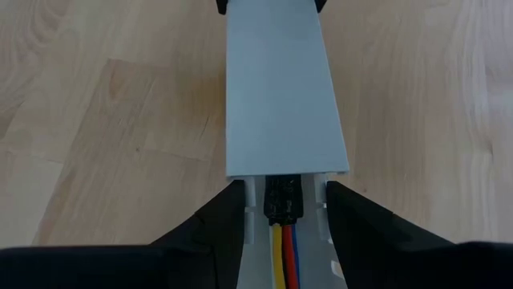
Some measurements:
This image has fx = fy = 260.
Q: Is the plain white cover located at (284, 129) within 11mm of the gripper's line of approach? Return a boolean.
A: False
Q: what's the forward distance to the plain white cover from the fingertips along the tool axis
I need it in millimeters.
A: Around 8mm to go.
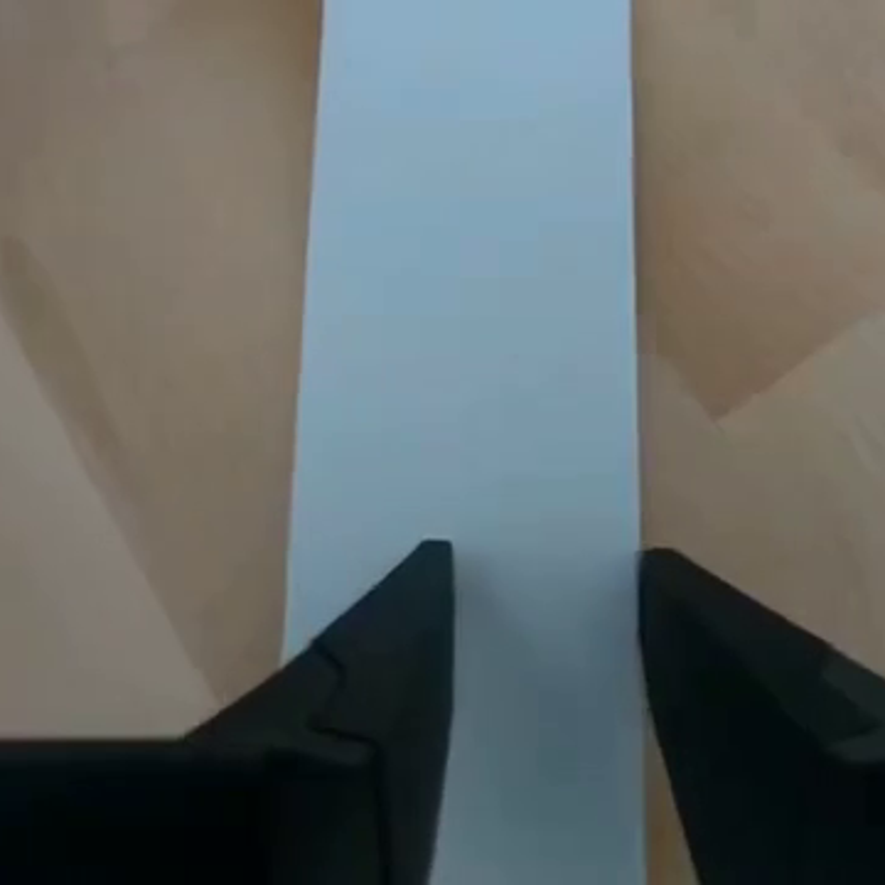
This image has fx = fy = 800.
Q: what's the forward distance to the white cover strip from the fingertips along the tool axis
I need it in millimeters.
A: Around 12mm to go.
